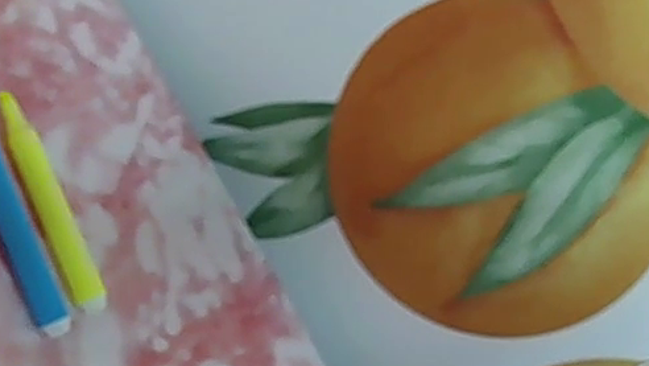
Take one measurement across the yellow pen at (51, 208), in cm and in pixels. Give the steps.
Physical span ≈ 12.0 cm
Edges: (2, 91), (93, 307)
Span in pixels = √((93 - 2)² + (307 - 91)²) = 234 px
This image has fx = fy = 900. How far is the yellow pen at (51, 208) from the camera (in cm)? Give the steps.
Depth = focal length · physical span / span in pixels = 900 · 12.0 / 234 = 46.2 cm
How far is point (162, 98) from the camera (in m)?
0.621
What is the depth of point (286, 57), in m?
0.639
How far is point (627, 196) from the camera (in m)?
0.599
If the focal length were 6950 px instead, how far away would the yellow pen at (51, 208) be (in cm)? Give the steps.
Depth = focal length · physical span / span in pixels = 6950 · 12.0 / 234 = 356.4 cm
